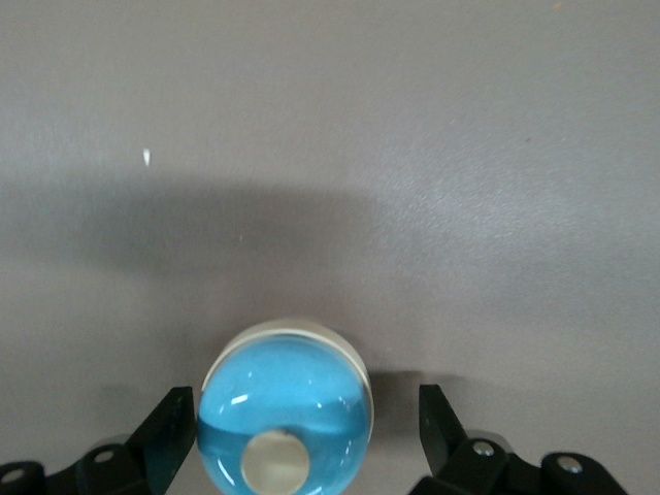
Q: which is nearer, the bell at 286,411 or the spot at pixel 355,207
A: I'd say the bell at 286,411.
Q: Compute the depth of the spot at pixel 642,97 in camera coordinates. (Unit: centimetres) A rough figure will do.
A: Approximately 15 centimetres.
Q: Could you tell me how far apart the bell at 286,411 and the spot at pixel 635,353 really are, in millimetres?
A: About 136 millimetres, straight-line.
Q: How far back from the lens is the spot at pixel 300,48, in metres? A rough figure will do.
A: 0.14 metres.
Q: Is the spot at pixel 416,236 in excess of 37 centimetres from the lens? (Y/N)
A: N
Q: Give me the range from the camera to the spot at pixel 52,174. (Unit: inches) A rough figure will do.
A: Somewhere near 6 inches.
